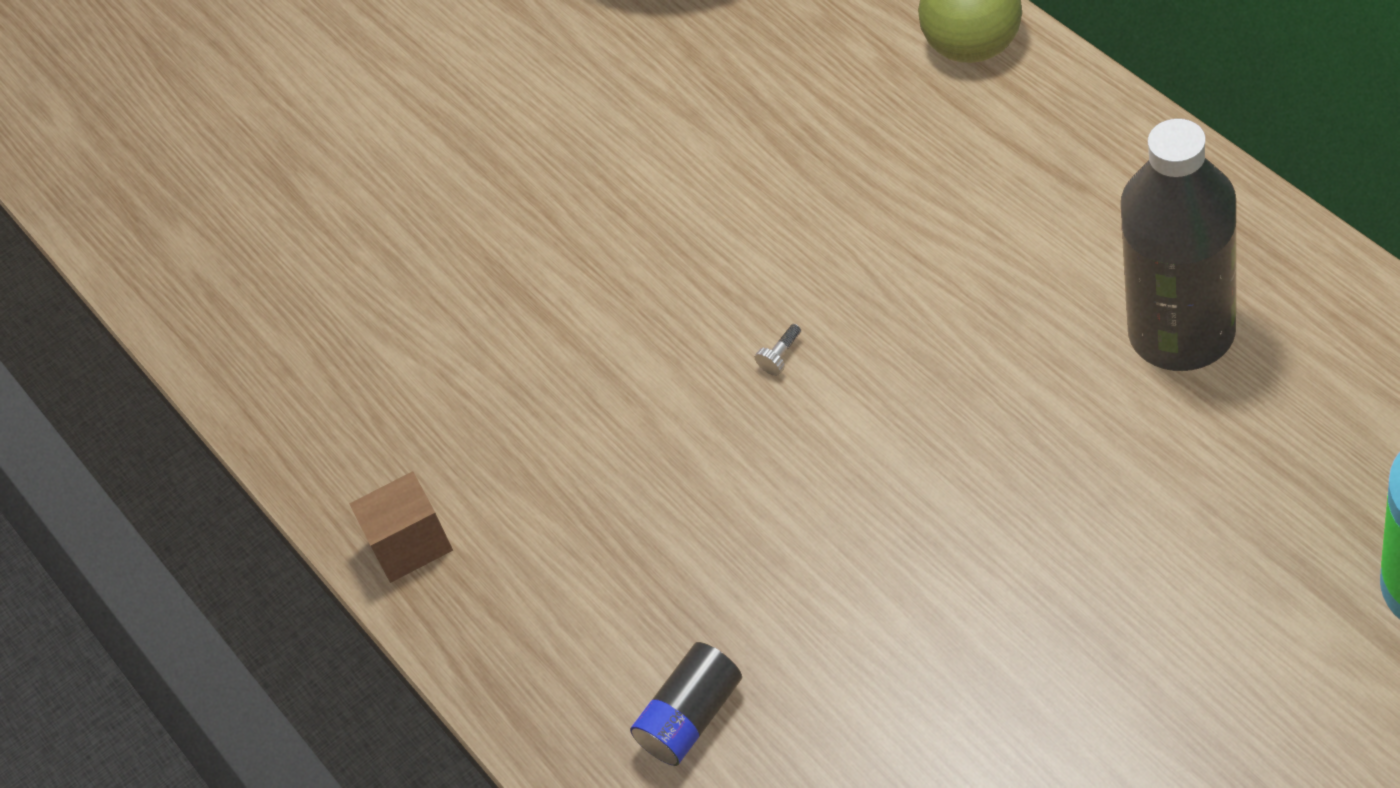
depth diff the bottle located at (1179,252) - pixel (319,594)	-2.8 ft
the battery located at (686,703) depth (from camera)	4.3 ft
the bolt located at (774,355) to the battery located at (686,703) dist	0.8 ft
